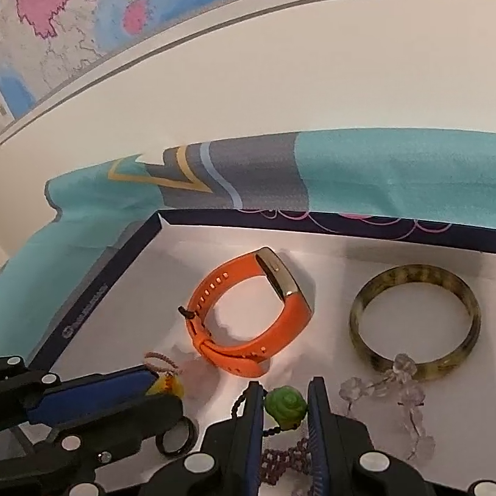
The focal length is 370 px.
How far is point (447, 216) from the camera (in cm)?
22.0
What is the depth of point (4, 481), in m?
0.08
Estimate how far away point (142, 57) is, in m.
0.26
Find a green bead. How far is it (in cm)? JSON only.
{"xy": [285, 405], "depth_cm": 12.5}
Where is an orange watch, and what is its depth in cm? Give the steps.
Pixel: (248, 358)
Edge pixels: (206, 358), (286, 267)
Span in pixels = √((286 - 206)² + (358 - 267)²) = 121 px
Real span ≈ 5.8 cm
Distance = focal length × real span / span in pixels = 370 × 5.8 / 121 = 17.7 cm
